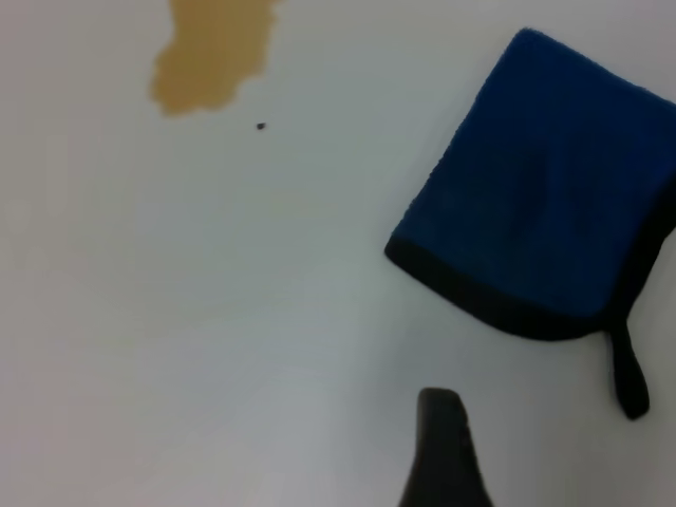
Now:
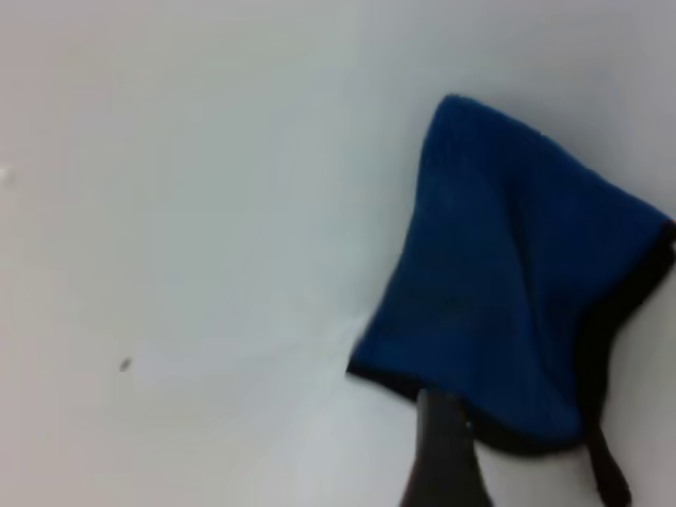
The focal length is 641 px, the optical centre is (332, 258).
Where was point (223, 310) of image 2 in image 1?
[346, 101]
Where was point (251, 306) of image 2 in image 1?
[369, 103]
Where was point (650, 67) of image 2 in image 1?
out of view
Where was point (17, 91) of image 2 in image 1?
out of view
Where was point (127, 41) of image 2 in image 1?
out of view
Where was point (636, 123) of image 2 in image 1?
out of view
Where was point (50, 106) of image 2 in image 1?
out of view
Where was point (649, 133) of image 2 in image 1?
out of view
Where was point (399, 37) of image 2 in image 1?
out of view
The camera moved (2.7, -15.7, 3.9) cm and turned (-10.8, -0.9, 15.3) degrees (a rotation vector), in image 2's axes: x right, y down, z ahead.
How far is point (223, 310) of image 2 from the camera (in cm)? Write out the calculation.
Same point in image 1: (346, 101)
Lens distortion: small
With the camera's turn undone = (346, 101) rotated by (10.8, 0.9, -15.3) degrees = (296, -33)
Shift in y = -33 - 310 = -343 px
Pixels from centre = -33 - 258 = -291 px
Depth = (focal length * move down - pixels from centre * move ahead) / shift = (641 * (-15.7) - (-291) * 3.9) / (-343) = (-10063.7 - (-1134.9)) / (-343) = -8928.8 / (-343) = 26.0 cm
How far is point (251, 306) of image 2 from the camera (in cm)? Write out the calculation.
Same point in image 1: (369, 103)
Lens distortion: small
With the camera's turn undone = (369, 103) rotated by (10.8, 0.9, -15.3) degrees = (320, -37)
Shift in y = -37 - 306 = -343 px
Pixels from centre = -37 - 258 = -295 px
Depth = (focal length * move down - pixels from centre * move ahead) / shift = (641 * (-15.7) - (-295) * 3.9) / (-343) = (-10063.7 - (-1150.5)) / (-343) = -8913.2 / (-343) = 26.0 cm
